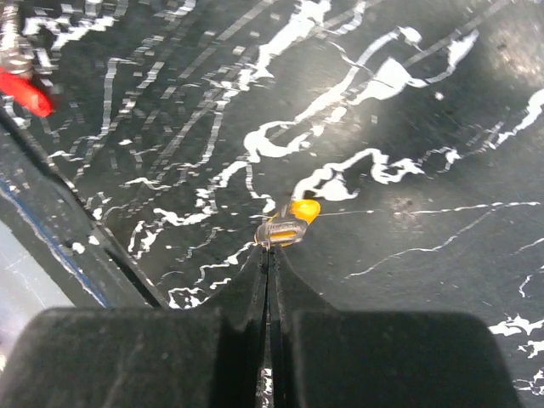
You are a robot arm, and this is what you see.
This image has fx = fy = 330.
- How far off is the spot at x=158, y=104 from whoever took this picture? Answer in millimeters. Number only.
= 211
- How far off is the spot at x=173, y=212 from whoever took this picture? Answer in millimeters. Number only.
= 248
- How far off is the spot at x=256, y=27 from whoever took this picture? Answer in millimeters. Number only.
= 165
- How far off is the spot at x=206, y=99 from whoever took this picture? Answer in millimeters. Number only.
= 195
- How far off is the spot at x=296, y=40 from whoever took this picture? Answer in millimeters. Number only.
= 160
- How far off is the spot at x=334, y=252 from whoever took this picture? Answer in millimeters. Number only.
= 203
